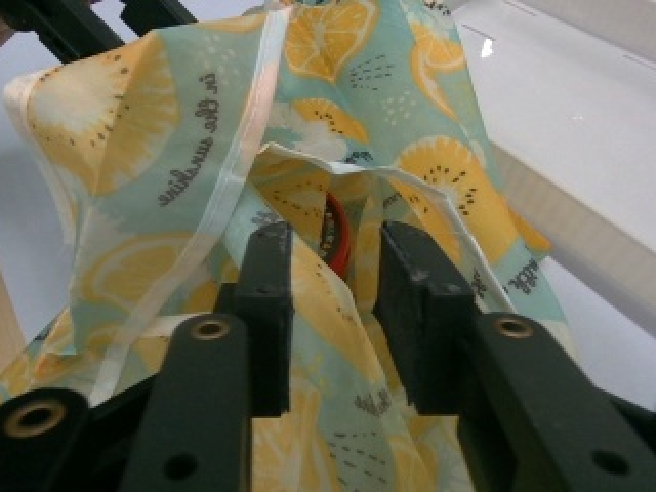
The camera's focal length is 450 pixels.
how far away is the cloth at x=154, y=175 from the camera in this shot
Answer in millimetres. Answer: 129 millimetres.
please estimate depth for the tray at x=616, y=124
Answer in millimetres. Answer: 320 millimetres.
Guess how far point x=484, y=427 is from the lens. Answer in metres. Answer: 0.07 metres.
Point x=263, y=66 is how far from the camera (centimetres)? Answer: 14 centimetres.
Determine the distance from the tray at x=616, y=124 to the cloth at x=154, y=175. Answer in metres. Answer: 0.32 metres.
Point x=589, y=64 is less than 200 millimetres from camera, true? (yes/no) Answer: No.
